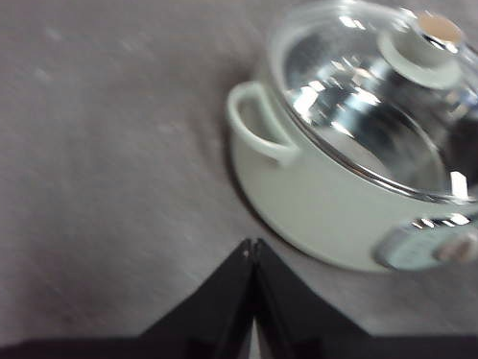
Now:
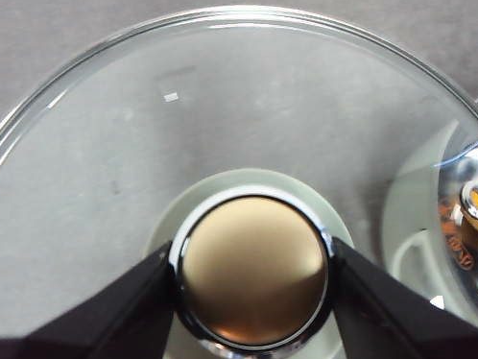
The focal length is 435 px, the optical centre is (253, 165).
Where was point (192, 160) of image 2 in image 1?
[49, 79]
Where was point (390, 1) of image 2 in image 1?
[250, 3]
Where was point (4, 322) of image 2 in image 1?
out of view
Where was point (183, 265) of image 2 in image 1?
moved
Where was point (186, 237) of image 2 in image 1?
moved
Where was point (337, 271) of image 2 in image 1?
on the gripper
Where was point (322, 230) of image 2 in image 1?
moved
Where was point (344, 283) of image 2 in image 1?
on the gripper
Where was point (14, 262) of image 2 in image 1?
out of view
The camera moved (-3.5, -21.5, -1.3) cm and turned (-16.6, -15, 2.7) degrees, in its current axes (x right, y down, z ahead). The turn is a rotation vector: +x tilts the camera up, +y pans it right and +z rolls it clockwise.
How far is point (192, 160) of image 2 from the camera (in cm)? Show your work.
Match in image 1: (49, 79)
Lens distortion: small
With the camera's turn undone = (49, 79) rotated by (16.6, 15, -2.7) degrees = (156, -43)
Shift in y = -43 - 160 = -203 px
Pixels from centre = -43 - 165 = -208 px
Depth = (focal length × move down - pixels from centre × move ahead) / shift = (435 × (-21.5) - (-208) × (-1.3)) / (-203) = (-9352.5 - 270.4) / (-203) = -9622.9 / (-203) = 47.4 cm
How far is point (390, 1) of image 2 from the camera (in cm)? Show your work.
Match in image 1: (250, 3)
Lens distortion: small
With the camera's turn undone = (250, 3) rotated by (16.6, 15, -2.7) degrees = (364, -176)
Shift in y = -176 - 1 = -177 px
Pixels from centre = -176 - 165 = -341 px
Depth = (focal length × move down - pixels from centre × move ahead) / shift = (435 × (-21.5) - (-341) × (-1.3)) / (-177) = (-9352.5 - 443.3) / (-177) = -9795.8 / (-177) = 55.3 cm
